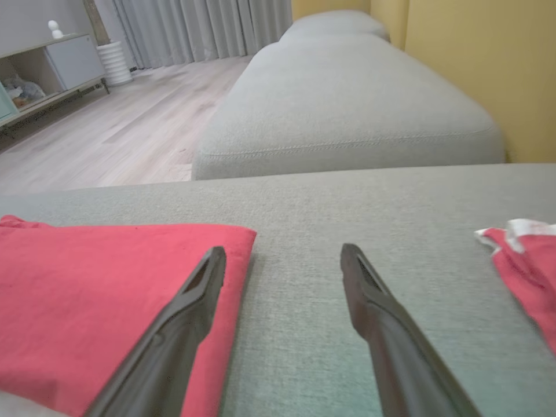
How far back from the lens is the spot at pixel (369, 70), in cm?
The camera is 68.8 centimeters from the spot at pixel (369, 70).
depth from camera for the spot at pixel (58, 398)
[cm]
12.2 centimeters or so.
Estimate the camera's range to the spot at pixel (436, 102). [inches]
Maybe 20.3 inches.
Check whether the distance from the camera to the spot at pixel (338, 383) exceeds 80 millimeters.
Yes.
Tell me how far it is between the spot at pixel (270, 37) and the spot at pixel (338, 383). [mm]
They're about 3627 millimeters apart.
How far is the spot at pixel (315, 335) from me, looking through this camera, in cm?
Somewhere near 15.8 centimeters.
